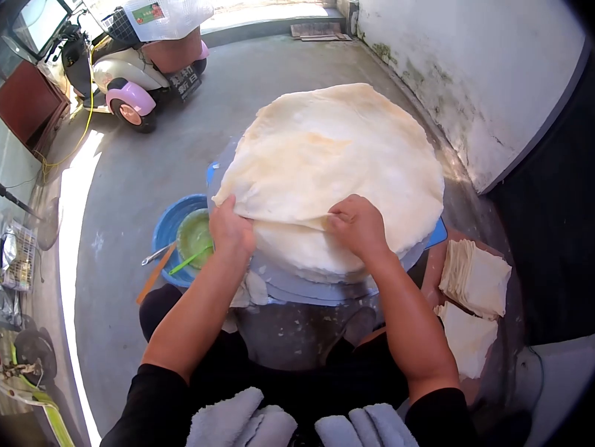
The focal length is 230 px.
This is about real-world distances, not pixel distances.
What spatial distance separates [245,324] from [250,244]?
479mm

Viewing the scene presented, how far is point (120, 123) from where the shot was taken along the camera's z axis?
44.06 inches

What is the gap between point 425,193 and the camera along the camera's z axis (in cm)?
45.4

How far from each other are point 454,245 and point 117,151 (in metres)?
1.826

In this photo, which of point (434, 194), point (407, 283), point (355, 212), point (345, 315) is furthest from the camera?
point (345, 315)

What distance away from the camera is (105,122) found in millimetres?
1108

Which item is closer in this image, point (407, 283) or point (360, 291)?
point (407, 283)

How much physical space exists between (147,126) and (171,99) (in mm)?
220

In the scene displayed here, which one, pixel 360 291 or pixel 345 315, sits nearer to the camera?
pixel 360 291

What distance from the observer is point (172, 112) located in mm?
1138

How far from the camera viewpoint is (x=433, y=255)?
66.5cm

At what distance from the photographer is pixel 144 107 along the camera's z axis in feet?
2.971

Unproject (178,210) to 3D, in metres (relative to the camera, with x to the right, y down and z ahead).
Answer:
(-0.465, -0.047, 0.810)

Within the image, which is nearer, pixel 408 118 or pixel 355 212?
pixel 355 212

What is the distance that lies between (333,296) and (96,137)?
6.264 feet

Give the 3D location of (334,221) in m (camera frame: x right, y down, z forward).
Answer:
(0.068, -0.004, 0.416)

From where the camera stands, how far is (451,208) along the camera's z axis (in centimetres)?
97.7

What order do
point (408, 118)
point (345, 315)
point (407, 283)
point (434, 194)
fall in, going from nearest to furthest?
1. point (407, 283)
2. point (434, 194)
3. point (408, 118)
4. point (345, 315)

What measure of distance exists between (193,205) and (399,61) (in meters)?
1.640

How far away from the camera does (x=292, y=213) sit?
453 mm

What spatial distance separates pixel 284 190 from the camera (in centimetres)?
47.3

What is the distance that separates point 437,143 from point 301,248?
1.139 metres

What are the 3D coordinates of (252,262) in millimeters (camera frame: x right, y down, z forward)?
(-101, 88, 510)
